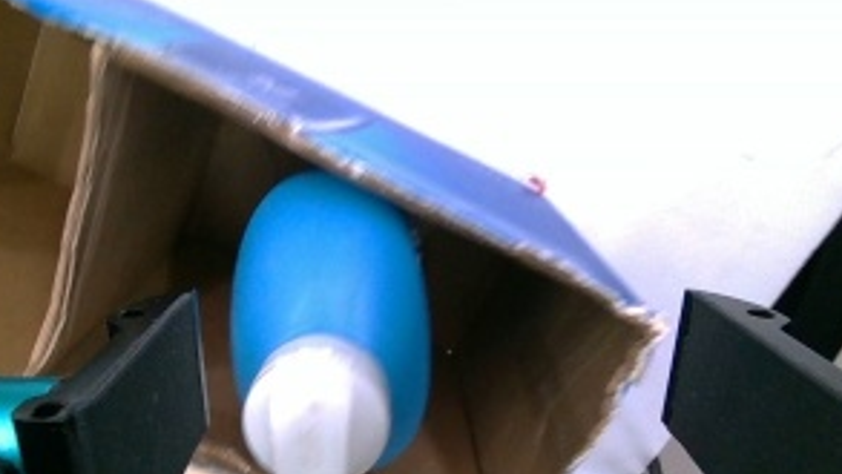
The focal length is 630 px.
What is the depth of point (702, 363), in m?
0.101
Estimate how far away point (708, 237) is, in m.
0.318
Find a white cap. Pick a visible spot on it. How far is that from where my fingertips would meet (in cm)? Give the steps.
Where the fingertips would meet: at (438, 330), depth ~ 11.2 cm
White cap: at (317, 409), depth ~ 12.9 cm
Ahead = object depth - fingertip depth = 12.9 - 11.2 = 1.7 cm
Right of the fingertips ~ -2.3 cm
Down from the fingertips ~ 1.7 cm
Distance = sqrt(ahead**2 + right**2 + down**2) = sqrt(1.7**2 + (-2.3)**2 + 1.7**2) = 3.3 cm
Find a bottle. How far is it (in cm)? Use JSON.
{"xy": [329, 303], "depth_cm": 14.6}
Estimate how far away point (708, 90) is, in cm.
29.1
